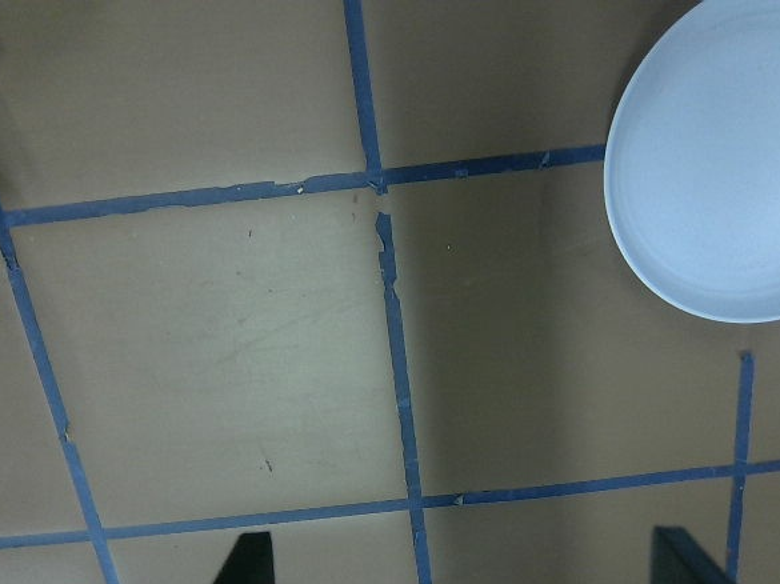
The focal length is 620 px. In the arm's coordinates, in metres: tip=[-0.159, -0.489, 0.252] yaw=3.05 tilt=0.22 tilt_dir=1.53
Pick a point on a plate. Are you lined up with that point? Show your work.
Plate: pixel (718, 163)
Where the gripper would land: (423, 282)
Offset right in the picture: about 0.185 m
Offset up in the picture: about 0.075 m
Picture right, in the arm's axes = (cos(yaw), sin(yaw)) = (cos(3.05), sin(3.05)) = (-0.996, 0.091)
Picture up, in the arm's axes = (-sin(yaw), cos(yaw)) = (-0.091, -0.996)
Move = offset right * picture right + offset up * picture up = 0.185 * (-0.996, 0.091) + 0.075 * (-0.091, -0.996) = (-0.191, -0.058) m
New position = tip + move = (-0.159, -0.489) + (-0.191, -0.058) = (-0.350, -0.547) m
Length of the move = sqrt((-0.191)^2 + (-0.058)^2) = 0.200 m
Lined up (within 0.02 m)? 0.200 >= 0.02, so no
